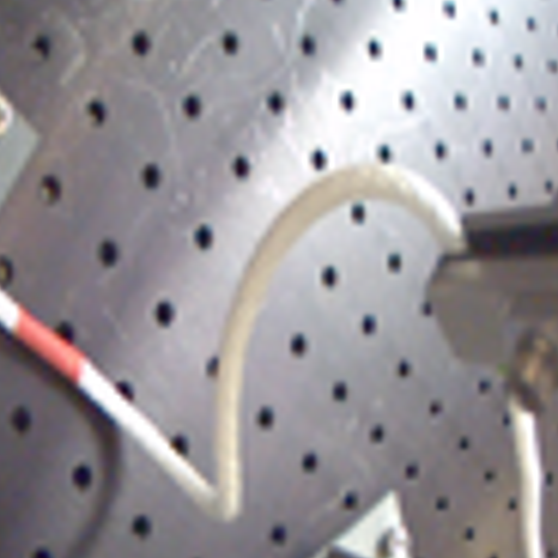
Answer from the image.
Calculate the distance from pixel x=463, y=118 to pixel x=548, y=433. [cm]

14

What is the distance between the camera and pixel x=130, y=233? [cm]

20

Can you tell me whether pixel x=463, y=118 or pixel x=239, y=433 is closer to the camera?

pixel x=239, y=433

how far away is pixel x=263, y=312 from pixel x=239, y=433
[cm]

3

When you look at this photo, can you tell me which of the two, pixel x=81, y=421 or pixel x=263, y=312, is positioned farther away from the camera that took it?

pixel x=263, y=312

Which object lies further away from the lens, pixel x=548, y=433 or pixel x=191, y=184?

pixel x=548, y=433

